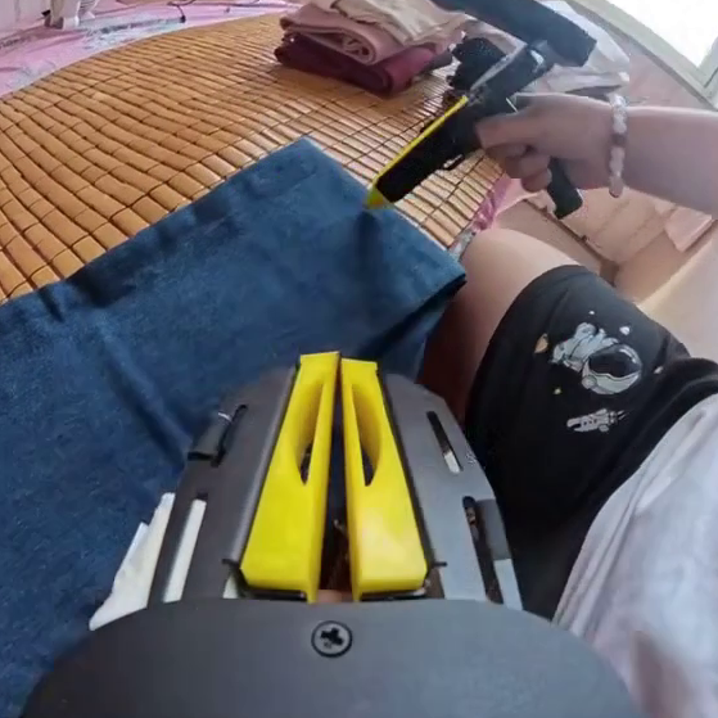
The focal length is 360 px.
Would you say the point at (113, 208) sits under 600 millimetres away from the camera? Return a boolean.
true
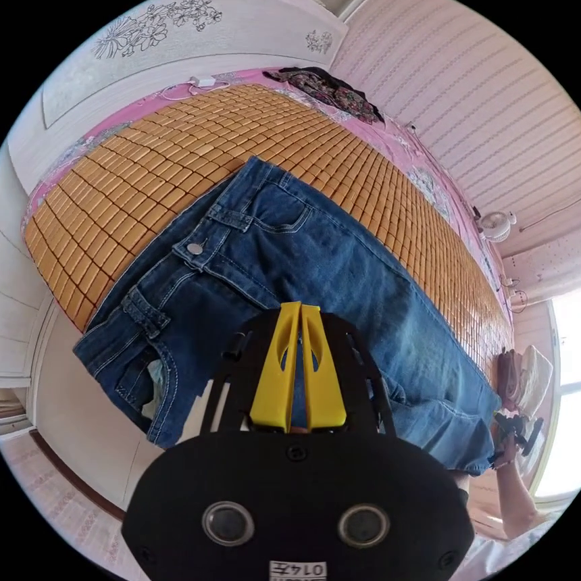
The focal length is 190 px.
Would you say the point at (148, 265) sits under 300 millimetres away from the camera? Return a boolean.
true
